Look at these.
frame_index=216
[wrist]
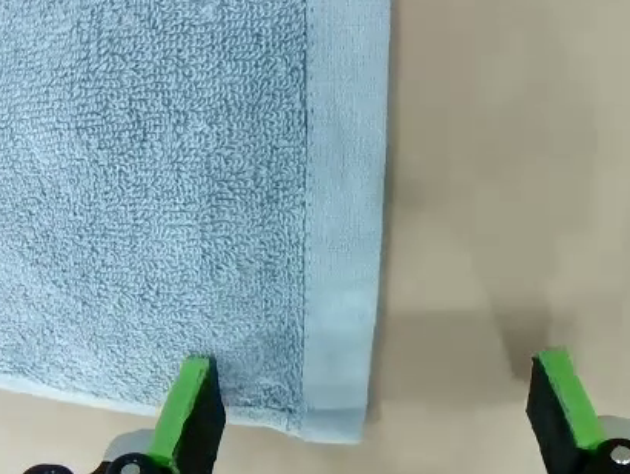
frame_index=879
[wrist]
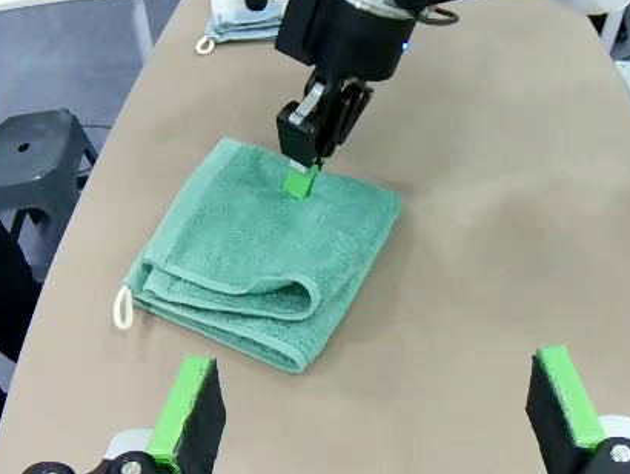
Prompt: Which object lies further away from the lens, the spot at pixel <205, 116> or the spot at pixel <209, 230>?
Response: The spot at pixel <205, 116> is the more distant one.

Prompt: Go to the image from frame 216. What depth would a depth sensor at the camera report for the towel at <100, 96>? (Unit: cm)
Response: Somewhere near 12.7 centimetres.

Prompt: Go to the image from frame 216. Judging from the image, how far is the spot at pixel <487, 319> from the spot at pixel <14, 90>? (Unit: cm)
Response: Close to 13.8 centimetres.

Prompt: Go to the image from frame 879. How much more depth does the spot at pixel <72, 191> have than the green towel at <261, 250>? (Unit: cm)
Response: 86.3 centimetres, approximately.

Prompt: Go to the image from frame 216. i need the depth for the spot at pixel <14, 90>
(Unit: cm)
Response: That's 12.9 centimetres.

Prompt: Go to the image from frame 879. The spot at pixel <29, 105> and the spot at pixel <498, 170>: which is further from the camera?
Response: The spot at pixel <29, 105>.

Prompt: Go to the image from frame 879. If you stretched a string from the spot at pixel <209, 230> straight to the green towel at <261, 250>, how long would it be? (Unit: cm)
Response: approx 5.1 centimetres

